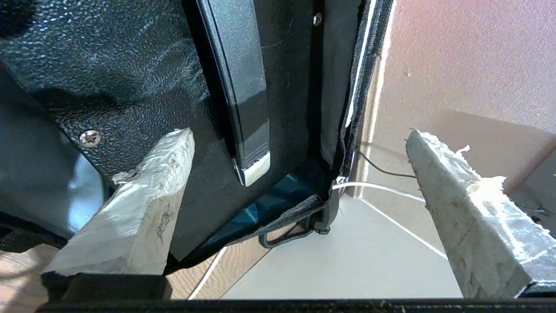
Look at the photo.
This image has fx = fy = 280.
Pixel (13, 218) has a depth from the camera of 12.8 cm.
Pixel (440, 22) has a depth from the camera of 32.6 cm.
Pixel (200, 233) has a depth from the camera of 22.2 cm.
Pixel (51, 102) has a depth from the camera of 10.4 cm.
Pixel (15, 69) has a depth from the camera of 9.2 cm.
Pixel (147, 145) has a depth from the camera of 14.5 cm.
